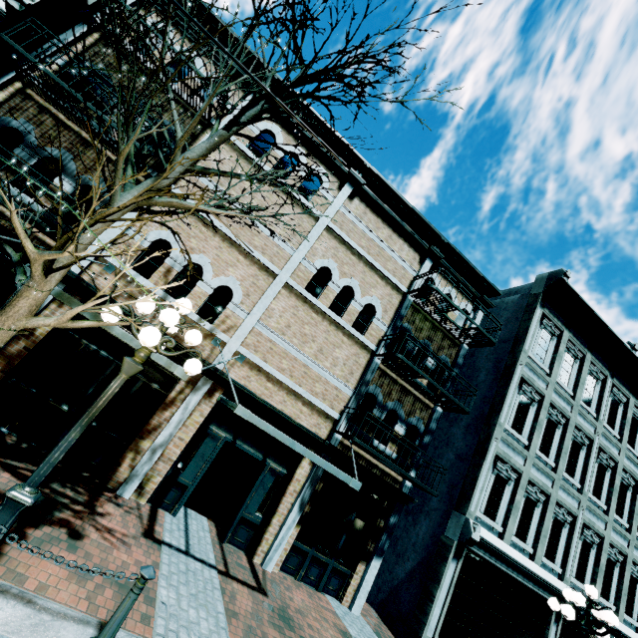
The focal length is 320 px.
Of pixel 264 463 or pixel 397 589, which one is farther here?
pixel 397 589

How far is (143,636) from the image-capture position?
400 centimetres

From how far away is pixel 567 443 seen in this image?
12.0 meters

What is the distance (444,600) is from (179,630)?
313 inches

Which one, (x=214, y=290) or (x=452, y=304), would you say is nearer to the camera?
(x=214, y=290)

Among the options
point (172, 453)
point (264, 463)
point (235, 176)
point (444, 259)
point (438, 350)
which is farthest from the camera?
point (444, 259)

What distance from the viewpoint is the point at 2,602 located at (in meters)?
3.30

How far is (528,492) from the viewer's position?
432 inches

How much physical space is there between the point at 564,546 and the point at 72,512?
1503 centimetres

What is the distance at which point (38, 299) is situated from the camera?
4.10 m

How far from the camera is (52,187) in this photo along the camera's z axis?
25.1 ft

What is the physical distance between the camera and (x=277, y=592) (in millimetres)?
7305

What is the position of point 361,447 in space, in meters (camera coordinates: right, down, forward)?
(1.20, 3.64, 9.05)

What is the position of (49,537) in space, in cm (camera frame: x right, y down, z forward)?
(-391, 317, 462)

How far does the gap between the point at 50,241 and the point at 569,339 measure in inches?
698

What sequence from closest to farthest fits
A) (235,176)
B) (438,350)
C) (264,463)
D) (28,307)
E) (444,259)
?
(28,307) → (235,176) → (264,463) → (438,350) → (444,259)

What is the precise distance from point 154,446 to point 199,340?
15.0 feet

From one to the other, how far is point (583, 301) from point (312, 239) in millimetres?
11332

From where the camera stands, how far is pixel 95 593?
4.18 m

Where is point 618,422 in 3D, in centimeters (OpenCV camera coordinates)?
(1298, 447, 1382)

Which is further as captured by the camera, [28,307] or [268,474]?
[268,474]

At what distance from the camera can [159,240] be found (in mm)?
8523

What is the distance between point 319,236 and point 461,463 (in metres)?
9.08
